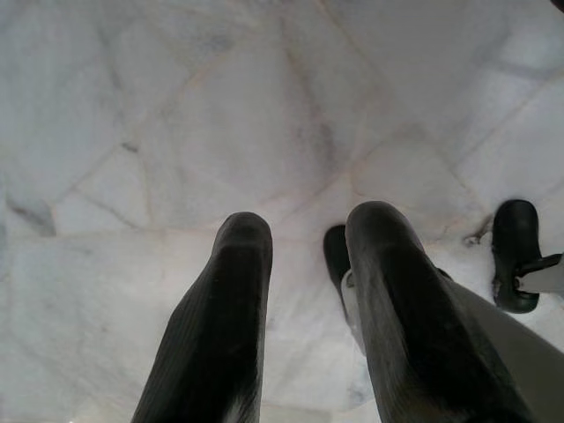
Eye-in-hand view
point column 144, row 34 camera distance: 64.0cm
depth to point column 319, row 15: 61.9cm
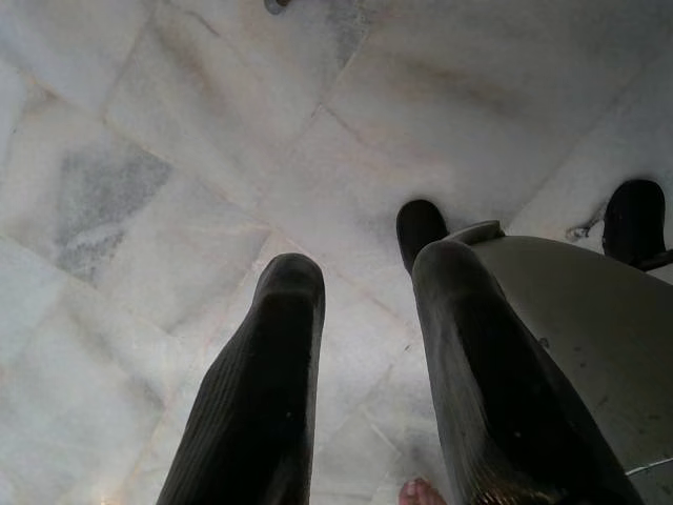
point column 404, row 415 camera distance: 66.9cm
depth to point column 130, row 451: 73.6cm
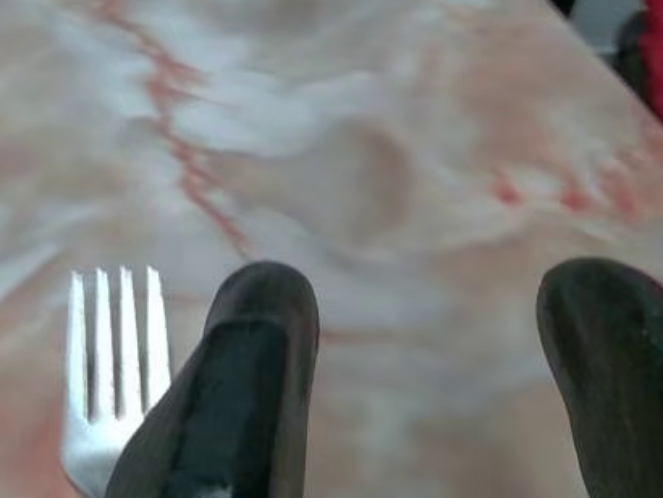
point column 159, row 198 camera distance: 20.3cm
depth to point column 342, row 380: 15.8cm
